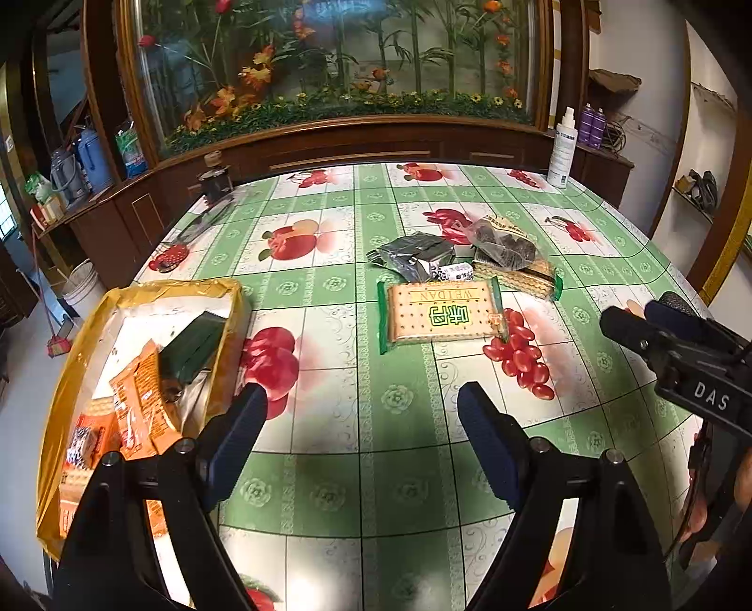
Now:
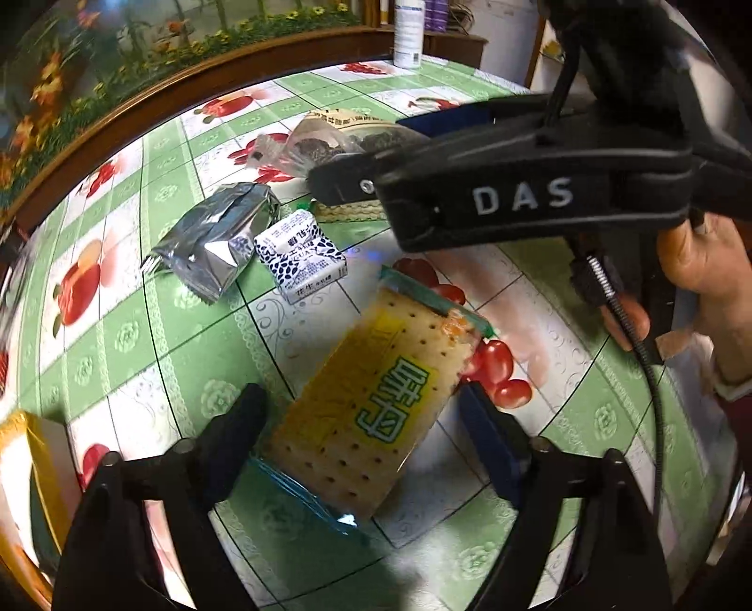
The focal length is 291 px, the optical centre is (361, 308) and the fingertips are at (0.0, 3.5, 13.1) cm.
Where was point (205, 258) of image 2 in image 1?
[416, 265]
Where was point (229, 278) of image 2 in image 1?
[425, 280]
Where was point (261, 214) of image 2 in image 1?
[445, 257]
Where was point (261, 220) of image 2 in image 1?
[444, 260]
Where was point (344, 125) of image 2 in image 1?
[502, 228]
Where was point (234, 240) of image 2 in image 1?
[431, 264]
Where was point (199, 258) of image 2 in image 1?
[415, 264]
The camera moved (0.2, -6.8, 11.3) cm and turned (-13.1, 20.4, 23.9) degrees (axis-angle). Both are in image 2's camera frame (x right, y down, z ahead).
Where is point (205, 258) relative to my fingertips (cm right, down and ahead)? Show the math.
Same point in image 1: (416, 265)
Lens distortion: too large to triangulate
Depth ≈ 12.1 cm
Right of the camera ≈ -7.3 cm
Down from the camera ≈ -2.3 cm
From the fingertips = (right, down, depth) - fingertips = (-7.3, -2.3, 12.1) - (0.0, 3.5, 13.1) = (-7.3, -5.8, -1.0) cm
Would closing now pinch that exact spot? no
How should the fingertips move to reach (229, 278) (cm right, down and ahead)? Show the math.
Same point in image 1: (425, 280)
Lens distortion: small
Corrected for the turn = (425, 280) rotated by (13.1, -20.4, -23.9) degrees = (291, 209)
Disparity in y = 209 - 278 = -69 px
Pixels from centre = 209 - 308 = -99 px
Depth = (focal length * move down - pixels from centre * move ahead) / disparity = (291 * (-6.8) - (-99) * 11.3) / (-69) = (-1978.8 - (-1118.7)) / (-69) = -860.1 / (-69) = 12.5 cm
Right of the camera ≈ -6.2 cm
Down from the camera ≈ -1.4 cm
From the fingertips = (right, down, depth) - fingertips = (-6.2, -1.4, 12.5) - (0.0, 3.5, 13.1) = (-6.2, -4.9, -0.6) cm
Would closing now pinch that exact spot? no
